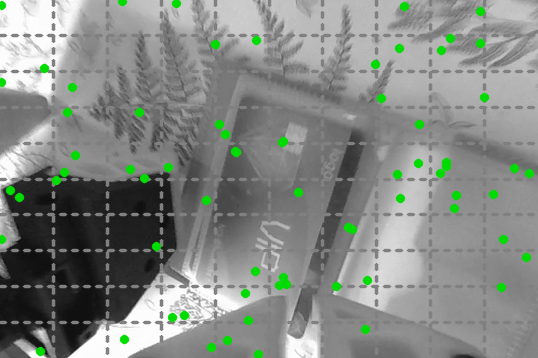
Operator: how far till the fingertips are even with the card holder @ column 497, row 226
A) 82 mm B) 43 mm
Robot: B
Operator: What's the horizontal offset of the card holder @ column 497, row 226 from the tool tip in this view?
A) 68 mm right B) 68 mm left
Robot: A
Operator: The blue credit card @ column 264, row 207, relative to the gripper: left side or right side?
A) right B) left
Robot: B
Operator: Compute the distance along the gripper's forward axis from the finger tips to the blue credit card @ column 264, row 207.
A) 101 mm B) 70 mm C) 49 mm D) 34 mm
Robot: B
